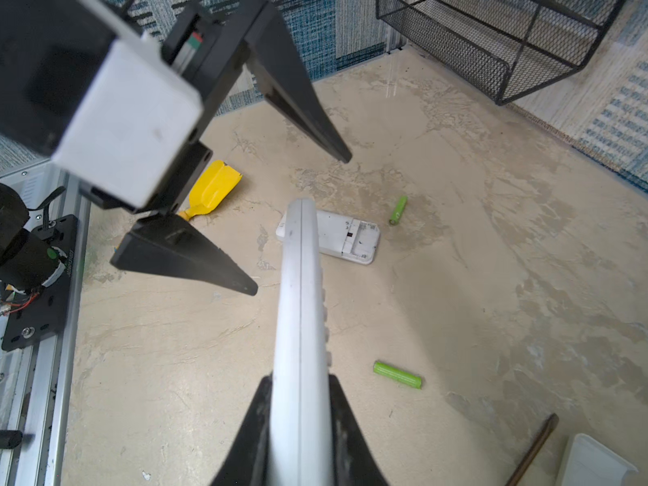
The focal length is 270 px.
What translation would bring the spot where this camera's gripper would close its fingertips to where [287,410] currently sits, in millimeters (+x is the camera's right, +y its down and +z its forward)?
(1, -9, -25)

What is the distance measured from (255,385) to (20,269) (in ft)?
1.078

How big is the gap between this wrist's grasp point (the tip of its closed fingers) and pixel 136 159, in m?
0.083

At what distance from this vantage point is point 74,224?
40.6 cm

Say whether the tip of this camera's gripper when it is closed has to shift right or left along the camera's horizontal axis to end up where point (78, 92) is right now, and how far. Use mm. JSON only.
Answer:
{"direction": "left", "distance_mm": 38}

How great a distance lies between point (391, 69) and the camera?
1.929ft

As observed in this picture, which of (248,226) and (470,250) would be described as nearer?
(470,250)

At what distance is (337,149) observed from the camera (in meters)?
0.160

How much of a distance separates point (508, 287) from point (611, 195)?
196 millimetres

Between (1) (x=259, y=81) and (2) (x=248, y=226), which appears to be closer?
(1) (x=259, y=81)

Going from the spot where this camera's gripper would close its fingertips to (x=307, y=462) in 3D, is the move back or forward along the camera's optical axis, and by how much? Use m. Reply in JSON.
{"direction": "back", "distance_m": 0.031}

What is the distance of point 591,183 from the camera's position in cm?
38.9

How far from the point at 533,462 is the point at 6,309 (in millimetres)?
603

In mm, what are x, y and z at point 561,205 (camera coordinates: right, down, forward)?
(295, -44, 373)

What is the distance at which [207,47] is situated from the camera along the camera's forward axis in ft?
0.386

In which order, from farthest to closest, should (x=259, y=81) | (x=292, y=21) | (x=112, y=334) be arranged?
(x=292, y=21)
(x=112, y=334)
(x=259, y=81)

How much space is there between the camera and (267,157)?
1.530ft

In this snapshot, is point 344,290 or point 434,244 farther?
point 434,244

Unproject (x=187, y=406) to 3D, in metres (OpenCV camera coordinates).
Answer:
(-0.140, 0.156, 0.270)

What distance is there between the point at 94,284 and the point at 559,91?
0.726 metres

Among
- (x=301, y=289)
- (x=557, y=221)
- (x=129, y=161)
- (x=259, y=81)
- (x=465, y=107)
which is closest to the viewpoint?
(x=129, y=161)

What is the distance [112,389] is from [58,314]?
5.23 inches

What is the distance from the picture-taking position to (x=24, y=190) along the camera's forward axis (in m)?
0.468

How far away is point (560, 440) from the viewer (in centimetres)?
24.8

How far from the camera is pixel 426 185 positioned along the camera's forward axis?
40.7 cm

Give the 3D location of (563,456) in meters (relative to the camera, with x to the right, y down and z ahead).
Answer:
(0.191, 0.161, 0.243)

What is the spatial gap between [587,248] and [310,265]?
37.9 cm
